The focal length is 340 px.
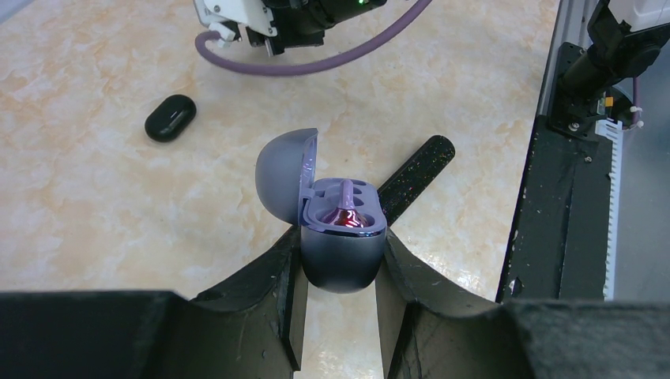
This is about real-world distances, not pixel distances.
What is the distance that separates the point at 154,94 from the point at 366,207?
1.382ft

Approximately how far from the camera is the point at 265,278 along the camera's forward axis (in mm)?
86

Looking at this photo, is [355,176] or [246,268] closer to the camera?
[246,268]

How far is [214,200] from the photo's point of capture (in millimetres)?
383

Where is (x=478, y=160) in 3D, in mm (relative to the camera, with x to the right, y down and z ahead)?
(186, -39, 459)

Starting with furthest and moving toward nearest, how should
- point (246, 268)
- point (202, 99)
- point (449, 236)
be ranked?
1. point (202, 99)
2. point (449, 236)
3. point (246, 268)

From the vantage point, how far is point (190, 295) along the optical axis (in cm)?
33.8

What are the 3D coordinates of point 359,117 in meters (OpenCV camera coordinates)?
(0.026, -0.097, 0.460)

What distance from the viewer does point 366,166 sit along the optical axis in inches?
16.92

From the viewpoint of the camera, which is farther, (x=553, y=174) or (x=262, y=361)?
(x=553, y=174)

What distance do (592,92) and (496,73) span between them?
137 mm

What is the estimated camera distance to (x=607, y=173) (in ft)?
1.555

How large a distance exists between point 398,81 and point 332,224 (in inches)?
17.26

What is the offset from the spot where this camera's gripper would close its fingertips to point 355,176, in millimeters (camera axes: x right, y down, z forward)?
(19, -35, 273)

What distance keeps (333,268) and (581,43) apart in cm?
71.0

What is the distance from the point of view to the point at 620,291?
15.83 inches

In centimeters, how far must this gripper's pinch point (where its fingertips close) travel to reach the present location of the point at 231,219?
25.8

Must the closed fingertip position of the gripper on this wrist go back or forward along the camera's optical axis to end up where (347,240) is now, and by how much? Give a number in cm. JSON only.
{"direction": "back", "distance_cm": 5.1}

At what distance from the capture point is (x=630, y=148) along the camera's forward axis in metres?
0.502

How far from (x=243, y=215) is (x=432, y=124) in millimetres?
280

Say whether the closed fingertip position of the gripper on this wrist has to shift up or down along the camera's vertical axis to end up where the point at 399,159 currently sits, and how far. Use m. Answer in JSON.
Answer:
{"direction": "up", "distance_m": 0.059}

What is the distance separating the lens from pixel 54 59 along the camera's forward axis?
1.410ft

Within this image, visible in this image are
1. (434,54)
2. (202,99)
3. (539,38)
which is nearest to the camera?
(202,99)

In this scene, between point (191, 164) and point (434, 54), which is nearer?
point (191, 164)

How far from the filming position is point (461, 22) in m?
0.575

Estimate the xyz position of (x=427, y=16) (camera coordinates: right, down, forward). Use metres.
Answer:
(0.146, -0.291, 0.569)
